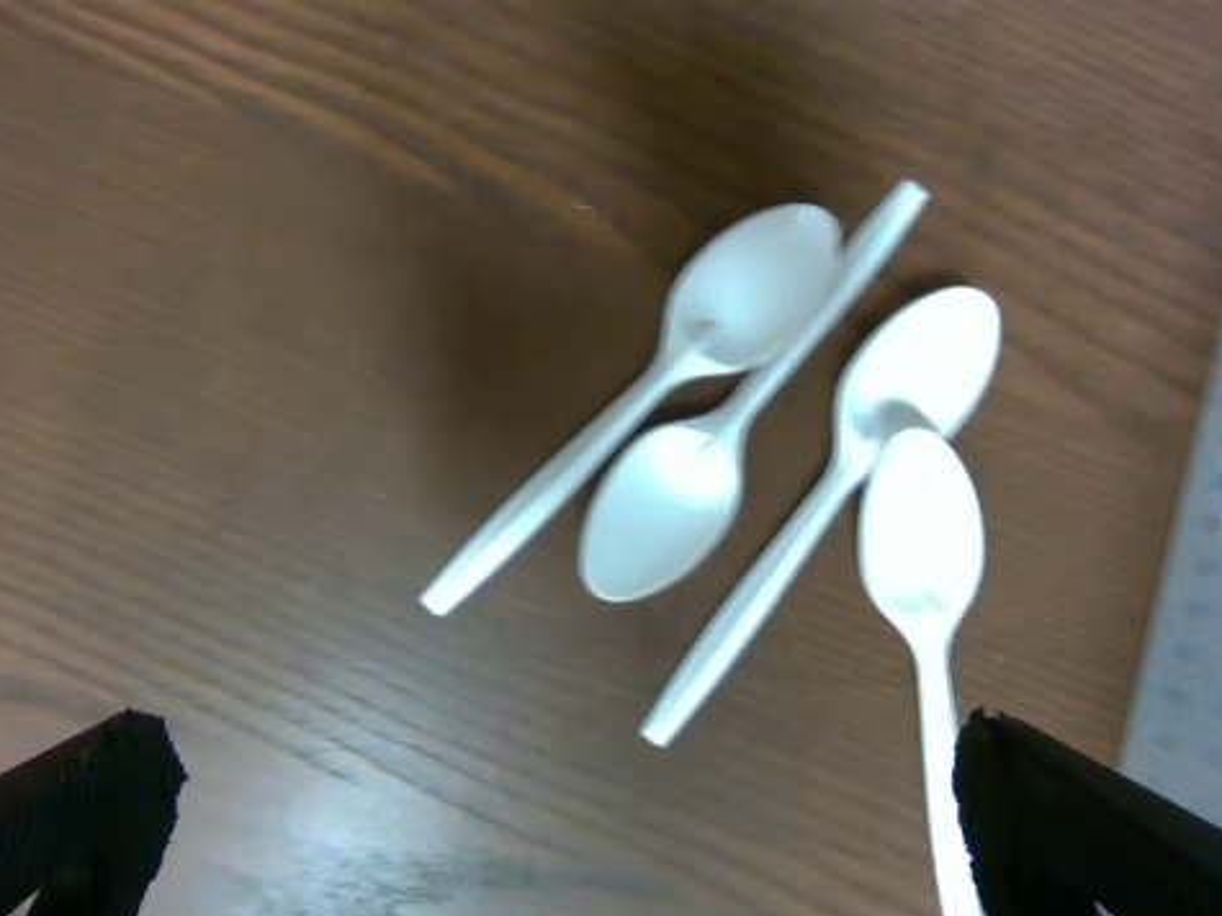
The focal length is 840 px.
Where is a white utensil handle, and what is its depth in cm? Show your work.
Position in the image: (742, 616)
Endpoints: (649, 740), (849, 469)
Apparent span = √((849 − 649)² + (740 − 469)²) = 337 px
Physical span ≈ 10.3 cm
Depth = focal length × physical span ÷ apparent span = 840 × 10.3 ÷ 337 = 25.7 cm
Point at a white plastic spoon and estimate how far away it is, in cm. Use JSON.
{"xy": [924, 364], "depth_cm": 25.5}
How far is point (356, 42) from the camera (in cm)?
26.3
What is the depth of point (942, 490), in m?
0.25
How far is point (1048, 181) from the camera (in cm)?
27.4
